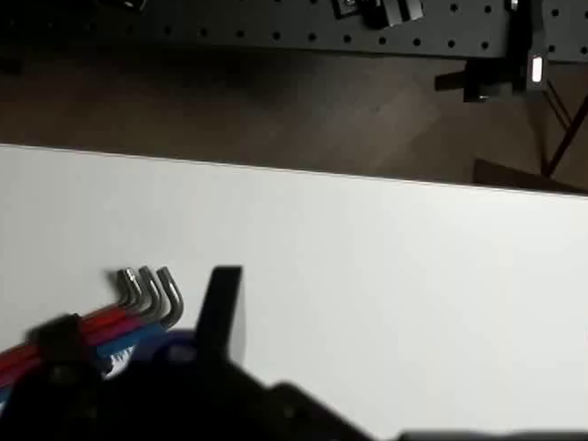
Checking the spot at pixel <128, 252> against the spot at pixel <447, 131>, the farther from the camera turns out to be the spot at pixel <447, 131>.
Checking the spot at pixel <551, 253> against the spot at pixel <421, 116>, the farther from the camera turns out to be the spot at pixel <421, 116>.
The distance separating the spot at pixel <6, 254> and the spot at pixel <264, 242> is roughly 0.232 metres.
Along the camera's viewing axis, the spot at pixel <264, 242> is 0.615 metres out.
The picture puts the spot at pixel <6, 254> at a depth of 0.595 metres.
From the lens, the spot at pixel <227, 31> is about 0.564 metres away.
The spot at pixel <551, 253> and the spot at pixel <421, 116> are 0.872 metres apart.
